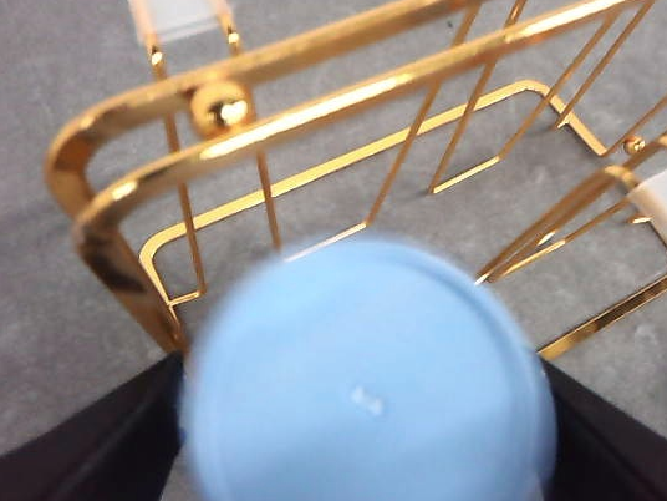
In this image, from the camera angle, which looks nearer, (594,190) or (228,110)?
(228,110)

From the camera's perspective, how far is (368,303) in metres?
0.10

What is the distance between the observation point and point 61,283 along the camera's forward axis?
0.810 ft

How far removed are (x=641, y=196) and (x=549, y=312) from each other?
0.15m

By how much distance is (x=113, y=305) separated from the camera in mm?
245

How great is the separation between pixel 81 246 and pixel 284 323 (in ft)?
0.13

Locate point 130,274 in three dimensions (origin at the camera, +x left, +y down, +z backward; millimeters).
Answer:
(44, 5, -123)

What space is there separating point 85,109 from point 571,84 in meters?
0.26

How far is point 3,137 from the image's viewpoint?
0.27 meters

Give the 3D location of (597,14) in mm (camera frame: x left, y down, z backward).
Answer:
(-57, -51, -120)

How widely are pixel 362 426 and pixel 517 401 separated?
0.03 meters

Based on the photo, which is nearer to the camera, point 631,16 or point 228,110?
point 228,110

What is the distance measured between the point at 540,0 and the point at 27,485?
0.36 meters

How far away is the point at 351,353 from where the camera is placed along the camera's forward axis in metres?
0.10

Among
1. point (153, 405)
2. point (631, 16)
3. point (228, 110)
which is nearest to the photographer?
point (228, 110)

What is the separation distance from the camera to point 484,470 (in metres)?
0.09

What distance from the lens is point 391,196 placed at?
0.900 feet

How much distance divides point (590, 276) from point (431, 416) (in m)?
0.21

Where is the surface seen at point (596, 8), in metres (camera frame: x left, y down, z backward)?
(-0.056, -0.052, -0.118)

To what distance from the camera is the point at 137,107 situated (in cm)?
8.5

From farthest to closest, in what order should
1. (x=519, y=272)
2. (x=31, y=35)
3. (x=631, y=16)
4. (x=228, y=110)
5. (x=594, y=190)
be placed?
(x=631, y=16) > (x=31, y=35) > (x=519, y=272) > (x=594, y=190) > (x=228, y=110)

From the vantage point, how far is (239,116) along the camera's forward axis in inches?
3.29

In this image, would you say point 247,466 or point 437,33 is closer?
point 247,466
